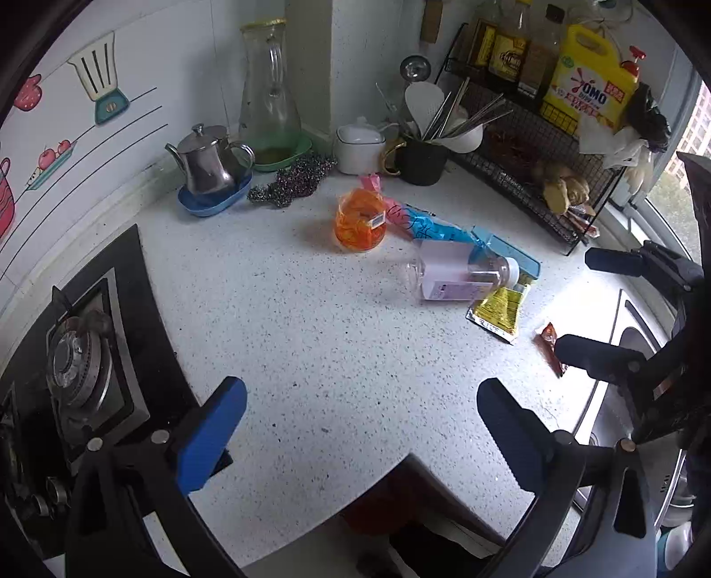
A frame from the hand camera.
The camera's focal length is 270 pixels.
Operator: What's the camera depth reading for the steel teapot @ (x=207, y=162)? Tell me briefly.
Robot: Close to 30.4 centimeters.
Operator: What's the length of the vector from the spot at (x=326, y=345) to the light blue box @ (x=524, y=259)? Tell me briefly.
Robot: My estimate is 28.3 centimeters.
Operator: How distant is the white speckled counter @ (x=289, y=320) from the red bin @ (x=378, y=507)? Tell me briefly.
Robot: Around 21.0 centimeters.
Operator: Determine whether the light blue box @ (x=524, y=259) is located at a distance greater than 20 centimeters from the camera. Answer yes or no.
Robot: Yes.
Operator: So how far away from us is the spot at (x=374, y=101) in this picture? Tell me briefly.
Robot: It's roughly 38.9 centimeters from the lens.
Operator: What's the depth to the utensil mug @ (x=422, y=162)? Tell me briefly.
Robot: 37.8 centimeters, roughly.
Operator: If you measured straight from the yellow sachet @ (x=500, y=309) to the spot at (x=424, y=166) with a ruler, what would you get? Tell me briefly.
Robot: That's roughly 24.6 centimeters.
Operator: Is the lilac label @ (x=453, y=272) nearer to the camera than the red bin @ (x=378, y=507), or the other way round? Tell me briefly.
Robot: The red bin is the nearer one.
